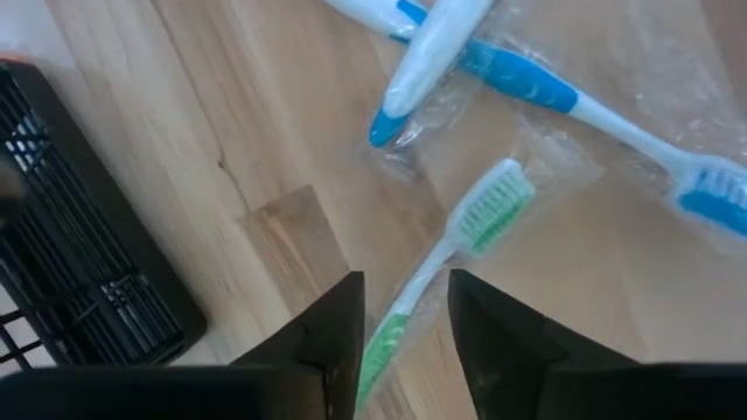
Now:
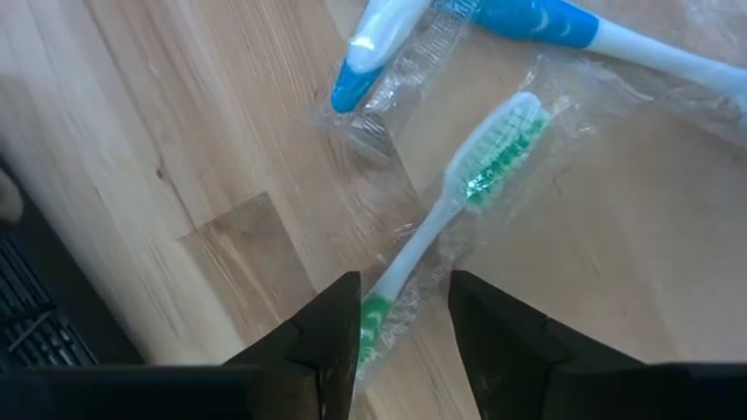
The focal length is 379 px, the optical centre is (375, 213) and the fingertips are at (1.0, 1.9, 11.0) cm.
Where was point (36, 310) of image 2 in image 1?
[121, 273]
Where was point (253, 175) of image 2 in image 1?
[300, 171]
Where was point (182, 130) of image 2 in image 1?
[240, 127]
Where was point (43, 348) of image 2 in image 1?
[128, 303]
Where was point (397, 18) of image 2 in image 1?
[423, 78]
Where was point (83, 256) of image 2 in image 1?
[153, 228]
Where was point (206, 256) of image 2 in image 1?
[258, 234]
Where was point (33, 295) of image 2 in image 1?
[117, 259]
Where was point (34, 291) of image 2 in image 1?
[117, 255]
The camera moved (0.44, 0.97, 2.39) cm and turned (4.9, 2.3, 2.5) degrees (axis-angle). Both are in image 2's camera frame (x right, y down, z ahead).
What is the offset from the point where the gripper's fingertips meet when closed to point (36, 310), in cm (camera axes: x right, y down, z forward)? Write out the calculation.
Match in image 1: (121, 273)
Lens distortion: small
Without the rotation = (121, 273) rotated by (-4.9, -2.3, -2.5) degrees = (97, 321)
Disparity in x = 97 - 36 = 61 px
Pixels from centre = 97 - 375 = -278 px
Depth = (focal length × move right - pixels from centre × move ahead) / disparity = (379 × 0.44 - (-278) × 2.39) / 61 = (166.76 - (-664.42)) / 61 = 831.18 / 61 = 13.6 cm
Right of the camera = (x - centre x) × depth / focal length = (36 - 375) × 13.6 / 379 = -12.2 cm
Down from the camera = (y - centre y) × depth / focal length = (310 - 213) × 13.6 / 379 = 3.5 cm
Offset = (right, down, depth) - fingertips = (-12.2, 3.5, 13.6) - (1.0, 1.9, 11.0) = (-13.2, 1.6, 2.6) cm
Is that point where the fingertips would close? no
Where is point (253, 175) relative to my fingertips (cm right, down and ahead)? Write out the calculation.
Match in image 1: (300, 171)
Lens distortion: small
Without the rotation = (300, 171) rotated by (-4.9, -2.3, -2.5) degrees = (283, 207)
Disparity in y = 207 - 175 = 32 px
Pixels from centre = 207 - 213 = -6 px
Depth = (focal length × move down - pixels from centre × move ahead) / disparity = (379 × 0.97 - (-6) × 2.39) / 32 = (367.63 - (-14.34)) / 32 = 381.97 / 32 = 11.9 cm
Right of the camera = (x - centre x) × depth / focal length = (253 - 375) × 11.9 / 379 = -3.8 cm
Down from the camera = (y - centre y) × depth / focal length = (175 - 213) × 11.9 / 379 = -1.2 cm
Offset = (right, down, depth) - fingertips = (-3.8, -1.2, 11.9) - (1.0, 1.9, 11.0) = (-4.8, -3.1, 0.9) cm
Is that point where the fingertips would close? no
